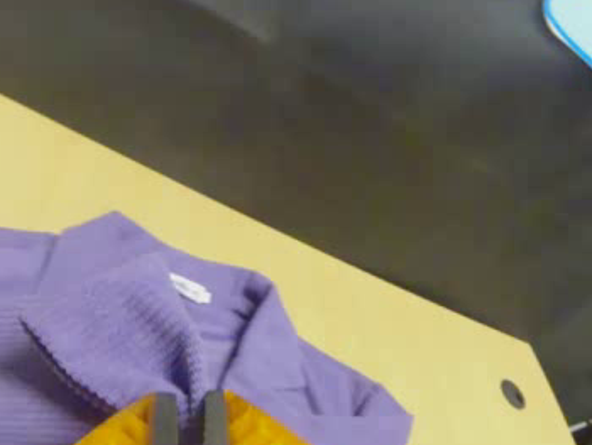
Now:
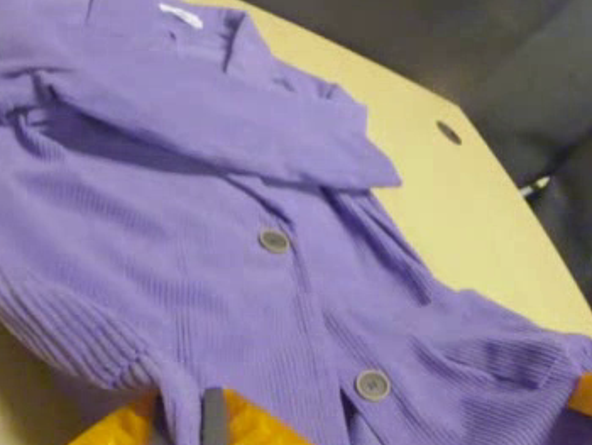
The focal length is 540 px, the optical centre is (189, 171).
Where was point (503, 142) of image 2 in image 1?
[570, 383]
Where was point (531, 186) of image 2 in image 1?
[588, 423]
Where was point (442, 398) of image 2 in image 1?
out of view
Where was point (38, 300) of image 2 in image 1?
out of view
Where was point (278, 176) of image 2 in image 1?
out of view
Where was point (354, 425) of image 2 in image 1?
out of view
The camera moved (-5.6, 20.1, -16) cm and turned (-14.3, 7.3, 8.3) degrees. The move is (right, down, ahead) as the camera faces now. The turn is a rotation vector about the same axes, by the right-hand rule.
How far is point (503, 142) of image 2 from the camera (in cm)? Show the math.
Match in image 1: (570, 383)
Lens distortion: too large to triangulate
Depth by eye ≈ 101.4 cm
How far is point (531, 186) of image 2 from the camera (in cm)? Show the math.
Match in image 1: (588, 423)
Lens distortion: too large to triangulate
Depth by eye ≈ 104.5 cm
